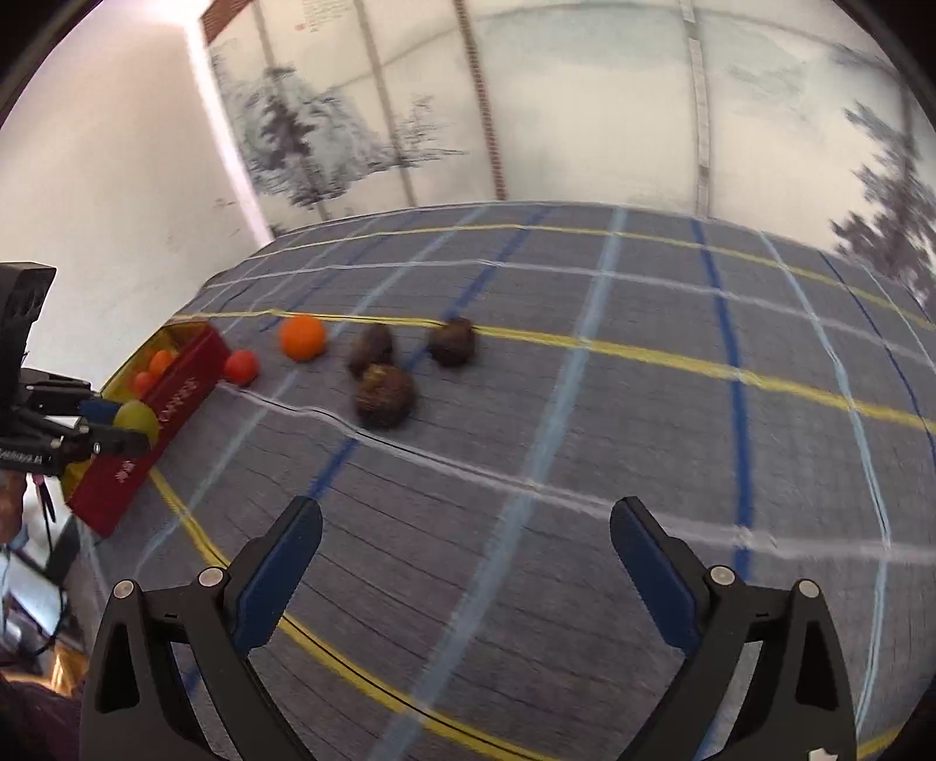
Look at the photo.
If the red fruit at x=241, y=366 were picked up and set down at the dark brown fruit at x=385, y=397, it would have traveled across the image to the right.
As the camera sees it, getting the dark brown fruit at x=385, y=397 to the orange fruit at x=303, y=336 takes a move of 3.2 inches to the left, 1.9 inches up and 2.5 inches forward.
